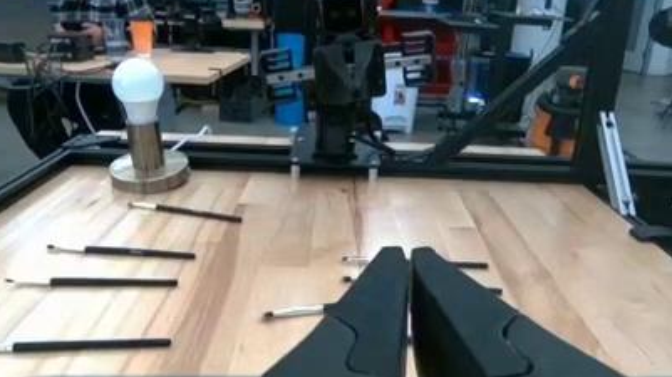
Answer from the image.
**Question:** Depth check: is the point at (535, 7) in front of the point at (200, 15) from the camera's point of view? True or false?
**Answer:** False

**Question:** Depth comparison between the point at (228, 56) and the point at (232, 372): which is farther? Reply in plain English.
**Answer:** The point at (228, 56) is the farther one.

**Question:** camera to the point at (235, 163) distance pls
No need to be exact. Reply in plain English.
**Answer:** Around 76 cm.

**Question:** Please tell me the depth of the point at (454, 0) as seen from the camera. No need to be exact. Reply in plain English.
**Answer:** Approximately 414 cm.

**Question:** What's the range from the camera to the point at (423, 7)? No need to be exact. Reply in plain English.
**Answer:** Roughly 411 cm.

